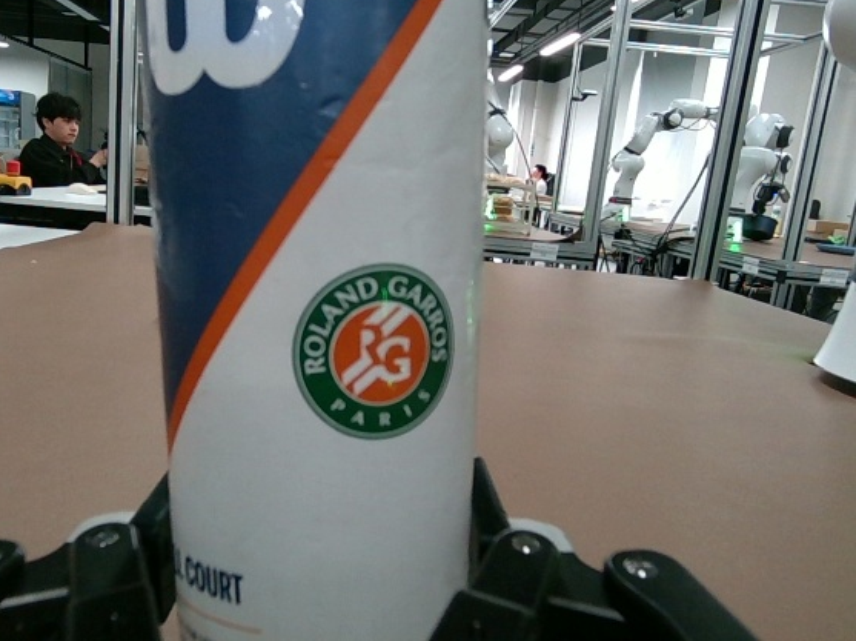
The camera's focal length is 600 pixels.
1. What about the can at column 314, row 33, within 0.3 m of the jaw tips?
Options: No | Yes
Yes
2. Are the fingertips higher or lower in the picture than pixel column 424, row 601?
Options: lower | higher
higher
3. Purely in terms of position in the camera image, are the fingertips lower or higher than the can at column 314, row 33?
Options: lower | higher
lower
